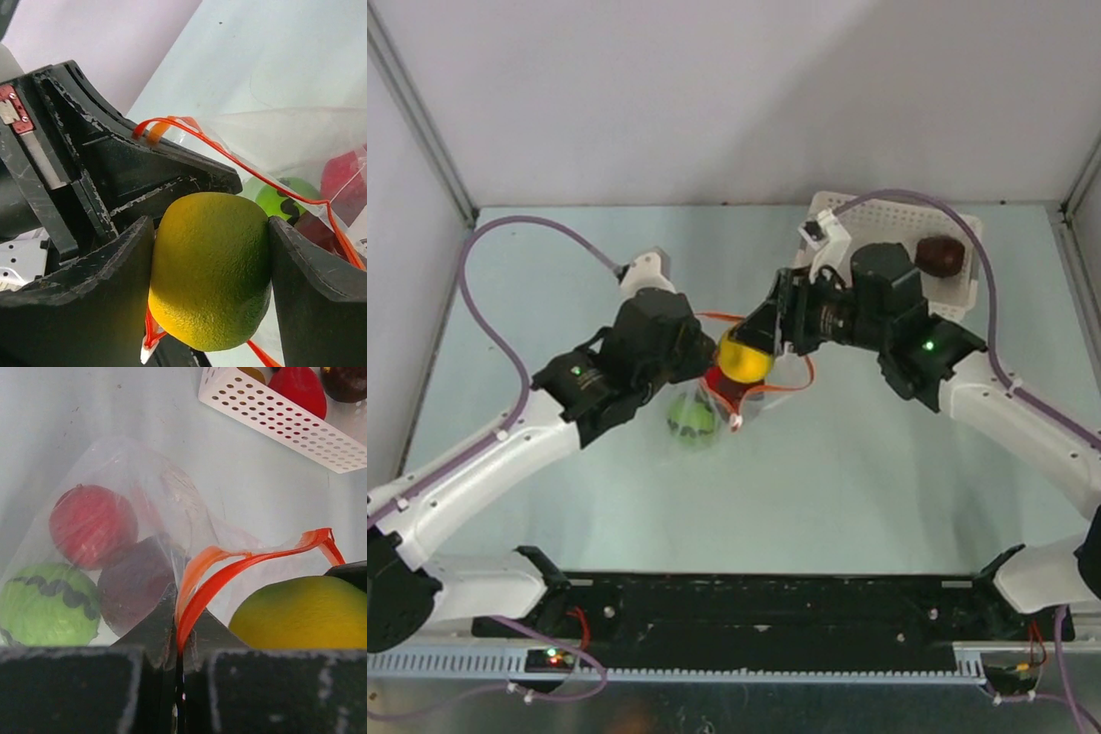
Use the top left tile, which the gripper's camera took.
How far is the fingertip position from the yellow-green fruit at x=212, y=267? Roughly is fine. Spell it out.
One inch
